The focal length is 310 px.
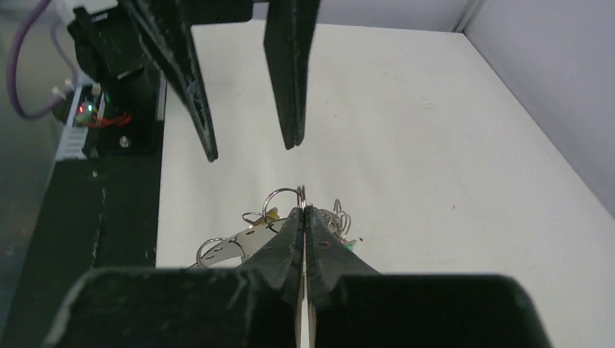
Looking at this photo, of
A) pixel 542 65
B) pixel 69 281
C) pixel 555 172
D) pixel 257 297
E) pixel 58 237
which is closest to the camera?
pixel 257 297

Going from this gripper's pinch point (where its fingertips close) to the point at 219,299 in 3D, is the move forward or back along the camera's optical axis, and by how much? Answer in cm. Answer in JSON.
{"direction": "back", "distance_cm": 11.8}

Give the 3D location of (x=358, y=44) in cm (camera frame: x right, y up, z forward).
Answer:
(10.9, 28.6, 67.5)

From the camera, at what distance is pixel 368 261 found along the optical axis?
1.280ft

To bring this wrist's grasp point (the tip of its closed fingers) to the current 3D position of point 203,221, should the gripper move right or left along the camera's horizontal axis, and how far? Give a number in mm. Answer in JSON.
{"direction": "left", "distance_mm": 127}

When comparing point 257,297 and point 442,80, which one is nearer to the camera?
point 257,297

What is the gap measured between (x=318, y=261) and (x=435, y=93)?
0.62m

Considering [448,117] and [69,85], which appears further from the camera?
[448,117]

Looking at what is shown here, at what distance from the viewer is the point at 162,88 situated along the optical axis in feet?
1.64

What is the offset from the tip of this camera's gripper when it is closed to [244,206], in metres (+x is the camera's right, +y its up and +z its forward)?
(-0.081, -0.021, 0.256)

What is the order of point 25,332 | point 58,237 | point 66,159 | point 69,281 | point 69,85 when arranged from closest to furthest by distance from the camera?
point 25,332, point 69,281, point 58,237, point 66,159, point 69,85

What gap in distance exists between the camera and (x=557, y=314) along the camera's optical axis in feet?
1.29

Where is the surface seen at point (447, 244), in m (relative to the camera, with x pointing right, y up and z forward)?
(0.189, -0.092, 0.423)

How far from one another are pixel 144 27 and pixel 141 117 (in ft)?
1.18

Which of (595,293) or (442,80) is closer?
(595,293)

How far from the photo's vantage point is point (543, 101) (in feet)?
2.08

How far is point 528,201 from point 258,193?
0.43 m

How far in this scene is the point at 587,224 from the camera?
492mm

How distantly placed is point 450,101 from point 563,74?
0.21m

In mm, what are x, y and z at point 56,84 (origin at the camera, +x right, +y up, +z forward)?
(-382, 140, 471)

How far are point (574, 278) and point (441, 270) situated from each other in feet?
0.65

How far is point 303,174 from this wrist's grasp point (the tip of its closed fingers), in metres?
0.30

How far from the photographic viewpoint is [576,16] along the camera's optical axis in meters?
0.56

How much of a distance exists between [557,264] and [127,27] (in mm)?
642

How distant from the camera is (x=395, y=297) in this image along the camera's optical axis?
3.1cm

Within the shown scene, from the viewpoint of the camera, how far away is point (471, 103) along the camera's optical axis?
2.053 ft

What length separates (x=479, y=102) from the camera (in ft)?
2.08
